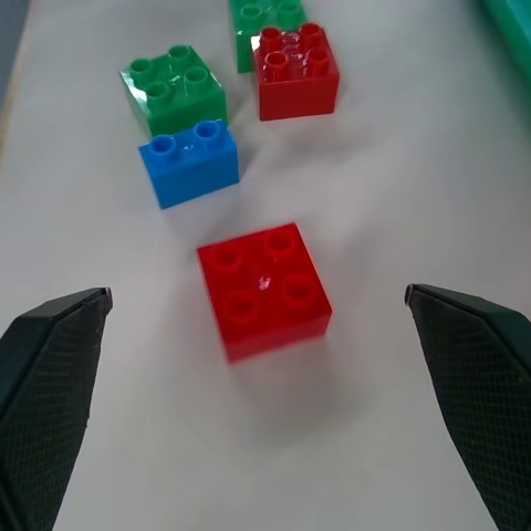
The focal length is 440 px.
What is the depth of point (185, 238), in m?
0.166
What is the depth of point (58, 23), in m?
0.230
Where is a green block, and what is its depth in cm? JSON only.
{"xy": [175, 87], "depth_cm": 17.0}
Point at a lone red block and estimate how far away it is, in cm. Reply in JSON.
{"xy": [263, 288], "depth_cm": 12.4}
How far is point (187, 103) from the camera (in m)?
0.166
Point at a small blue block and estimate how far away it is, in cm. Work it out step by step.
Position in the image: (188, 163)
Endpoints: (149, 177), (235, 145)
Apparent size = sqrt((235 - 149)^2 + (177 - 145)^2) = 92 px
Real size ≈ 3.2 cm
Depth = focal length * real size / apparent size = 440 * 3.2 / 92 = 15.3 cm
